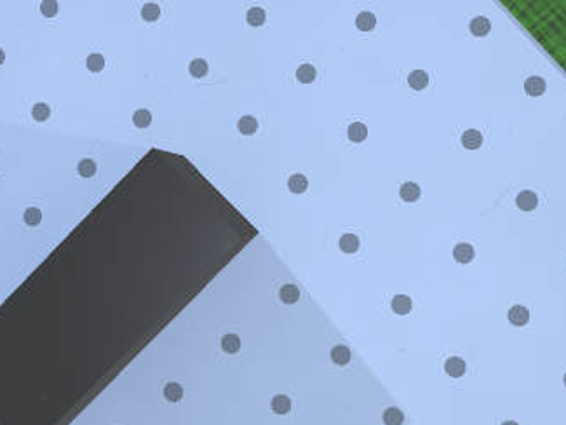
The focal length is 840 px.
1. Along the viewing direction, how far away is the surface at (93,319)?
237 mm
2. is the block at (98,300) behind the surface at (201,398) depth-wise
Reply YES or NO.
NO
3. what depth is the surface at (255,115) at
271 mm
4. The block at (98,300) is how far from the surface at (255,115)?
79 mm
